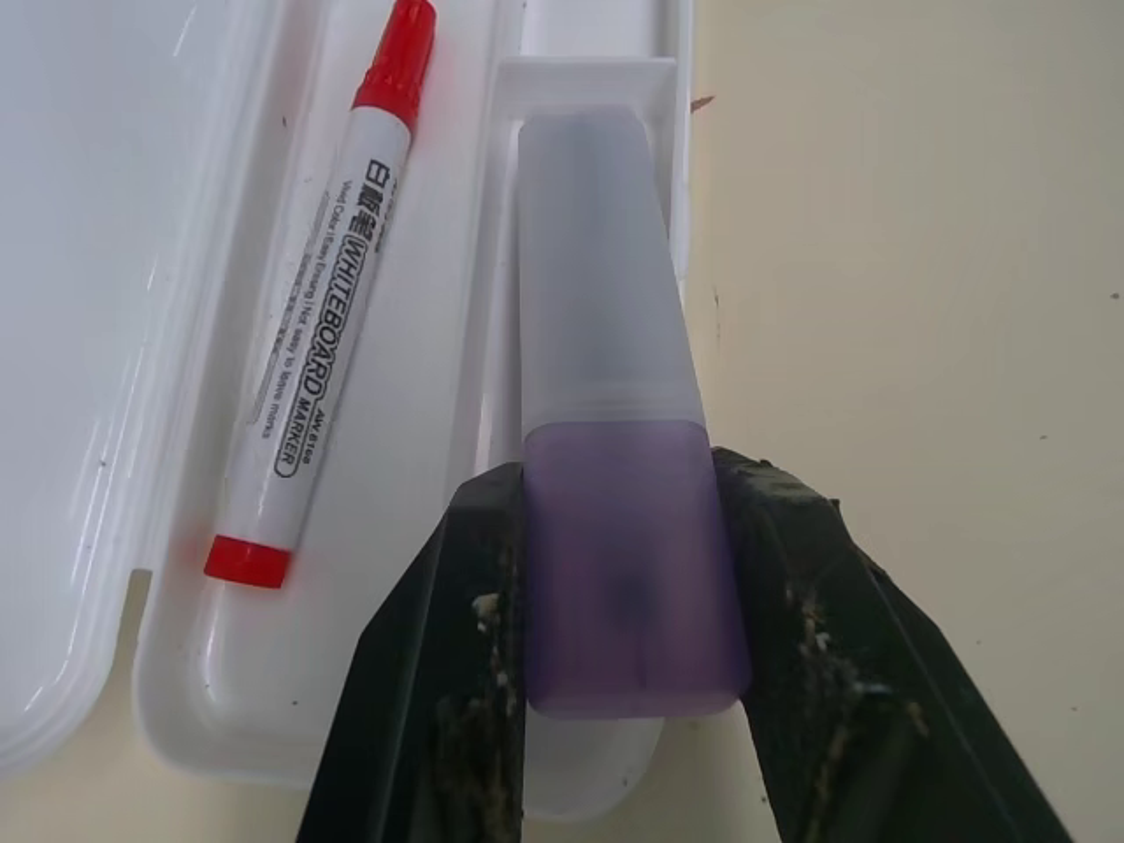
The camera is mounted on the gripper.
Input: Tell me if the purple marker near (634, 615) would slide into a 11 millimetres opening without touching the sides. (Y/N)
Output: N
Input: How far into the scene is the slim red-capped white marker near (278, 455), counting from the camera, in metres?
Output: 0.13
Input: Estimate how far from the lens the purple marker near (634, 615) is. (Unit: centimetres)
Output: 8
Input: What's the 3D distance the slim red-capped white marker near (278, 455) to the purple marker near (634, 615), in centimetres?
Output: 8
